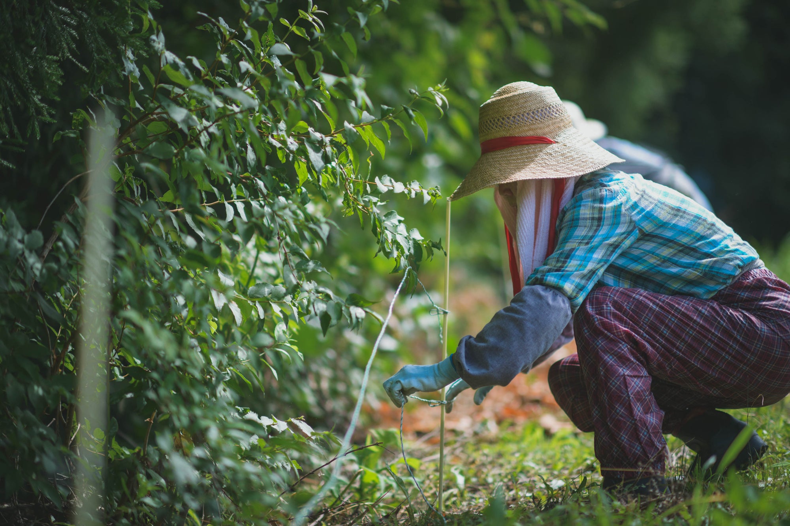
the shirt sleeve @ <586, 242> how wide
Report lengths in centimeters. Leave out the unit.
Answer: 14.4
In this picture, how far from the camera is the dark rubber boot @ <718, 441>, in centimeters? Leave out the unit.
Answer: 211.9
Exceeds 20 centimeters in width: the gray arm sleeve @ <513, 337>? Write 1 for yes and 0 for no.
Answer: 0
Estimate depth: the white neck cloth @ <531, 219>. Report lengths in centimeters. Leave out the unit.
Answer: 206.4
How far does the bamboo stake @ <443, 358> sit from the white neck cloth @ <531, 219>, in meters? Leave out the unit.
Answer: 0.387
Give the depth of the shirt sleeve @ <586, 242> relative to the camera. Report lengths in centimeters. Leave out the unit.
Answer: 193.5
